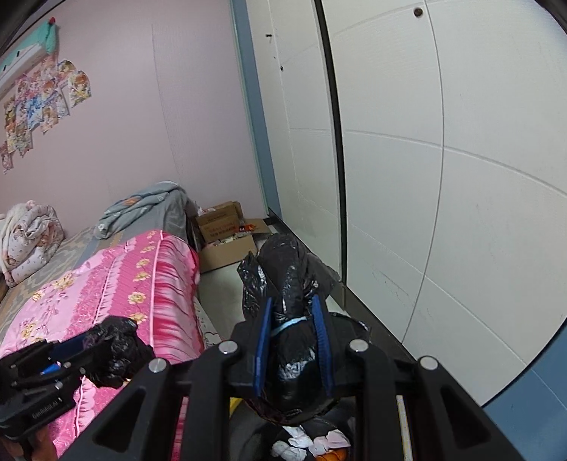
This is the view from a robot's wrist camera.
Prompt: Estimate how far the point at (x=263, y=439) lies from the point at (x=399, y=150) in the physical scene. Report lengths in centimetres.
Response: 73.3

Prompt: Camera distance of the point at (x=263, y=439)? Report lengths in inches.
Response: 14.2

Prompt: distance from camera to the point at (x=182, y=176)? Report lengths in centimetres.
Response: 161.4

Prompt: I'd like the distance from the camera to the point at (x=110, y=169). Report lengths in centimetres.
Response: 136.6

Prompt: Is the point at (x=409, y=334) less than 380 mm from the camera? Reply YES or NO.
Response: NO

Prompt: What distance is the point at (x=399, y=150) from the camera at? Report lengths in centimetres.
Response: 46.5

